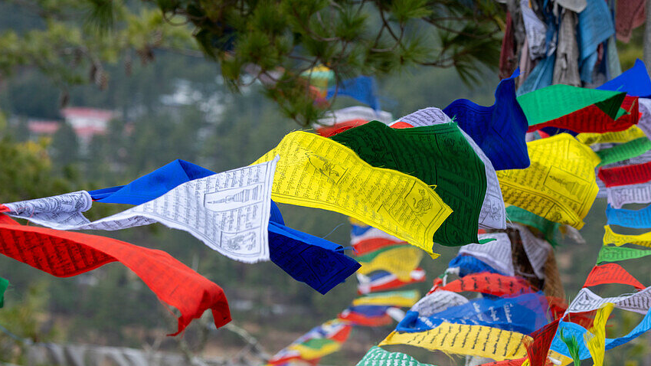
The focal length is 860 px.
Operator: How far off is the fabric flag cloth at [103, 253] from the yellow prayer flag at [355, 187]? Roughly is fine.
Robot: 0.32 metres
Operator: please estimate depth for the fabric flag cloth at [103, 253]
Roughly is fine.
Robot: 0.96 metres
